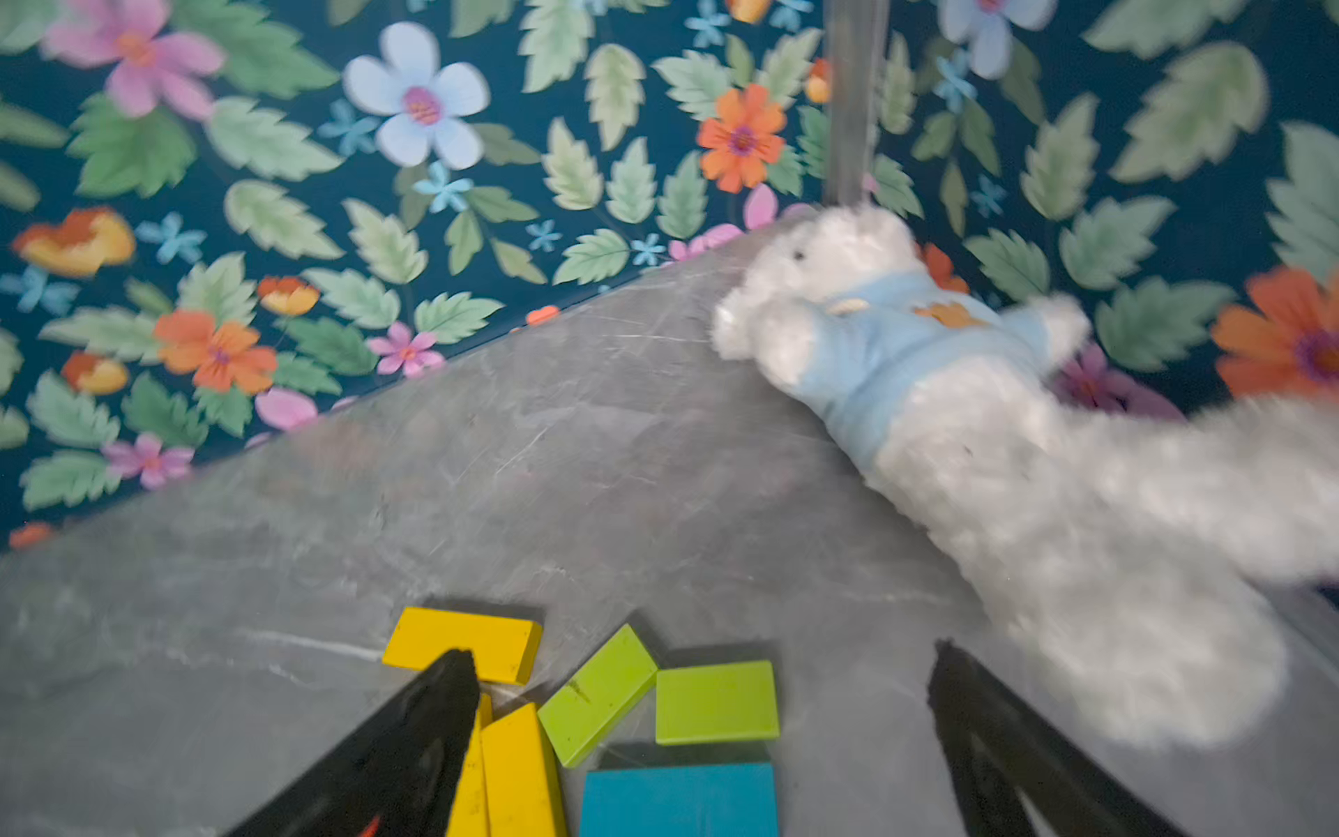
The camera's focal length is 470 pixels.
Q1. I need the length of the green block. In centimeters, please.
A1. 6.1 cm

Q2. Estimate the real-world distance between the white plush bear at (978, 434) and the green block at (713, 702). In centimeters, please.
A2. 17.0 cm

